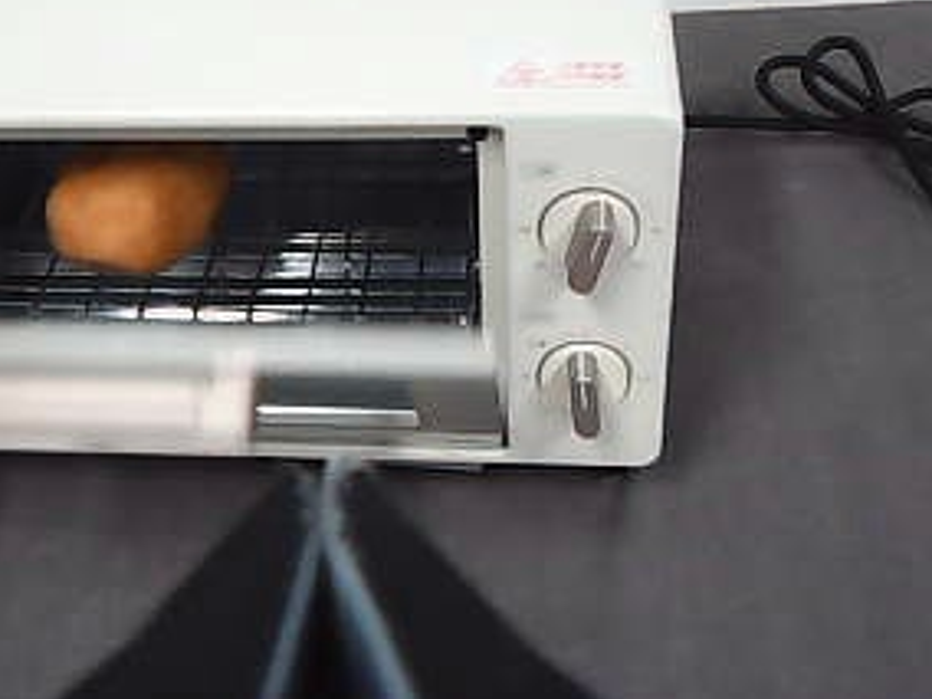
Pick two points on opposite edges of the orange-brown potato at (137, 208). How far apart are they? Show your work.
Actual size ≈ 7.1 cm
Edge pixels: (47, 208), (218, 208)
Size in the image = 218 - 47 = 171 px
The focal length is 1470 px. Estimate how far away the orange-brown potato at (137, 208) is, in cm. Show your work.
Depth = focal length × actual size / size in the image = 1470 × 7.1 / 171 = 61.0 cm
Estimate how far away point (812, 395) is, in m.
0.697
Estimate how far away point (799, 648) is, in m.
0.585
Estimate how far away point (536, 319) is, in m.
0.585
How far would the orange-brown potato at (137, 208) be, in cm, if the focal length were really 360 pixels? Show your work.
Depth = focal length × actual size / size in the image = 360 × 7.1 / 171 = 14.9 cm
